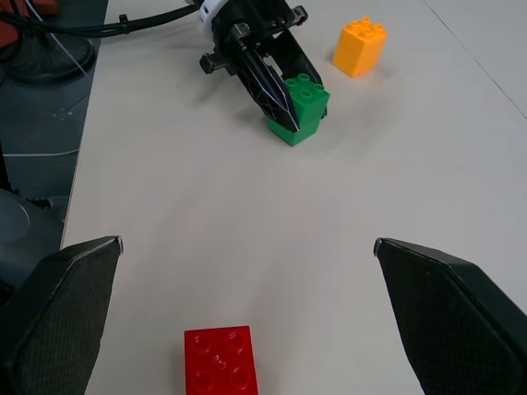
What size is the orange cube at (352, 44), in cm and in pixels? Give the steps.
Actual span ≈ 4.0 cm
Opposite edges: (337, 38), (379, 55)
Span in pixels = √((379 - 337)² + (55 - 38)²) = 45 px
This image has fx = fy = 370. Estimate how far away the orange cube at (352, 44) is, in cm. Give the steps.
Depth = focal length · actual span / span in pixels = 370 · 4.0 / 45 = 32.9 cm
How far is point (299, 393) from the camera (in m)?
0.182
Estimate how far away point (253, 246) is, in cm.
23.2
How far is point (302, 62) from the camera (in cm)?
28.8
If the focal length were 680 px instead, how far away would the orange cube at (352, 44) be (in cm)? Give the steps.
Depth = focal length · actual span / span in pixels = 680 · 4.0 / 45 = 60.4 cm
